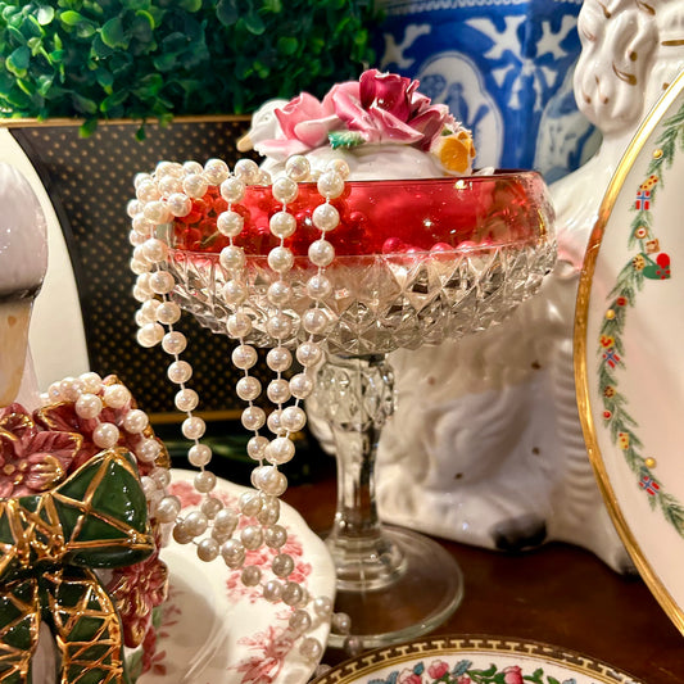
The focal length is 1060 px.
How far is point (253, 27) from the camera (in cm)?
40.6
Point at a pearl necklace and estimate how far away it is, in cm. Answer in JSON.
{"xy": [239, 326], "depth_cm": 32.0}
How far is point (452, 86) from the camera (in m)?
0.475
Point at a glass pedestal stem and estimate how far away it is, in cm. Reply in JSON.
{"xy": [358, 538], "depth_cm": 41.6}
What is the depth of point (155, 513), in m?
0.301
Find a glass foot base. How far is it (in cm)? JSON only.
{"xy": [404, 596], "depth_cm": 39.6}
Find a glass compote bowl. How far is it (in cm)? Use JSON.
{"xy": [376, 315], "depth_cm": 32.8}
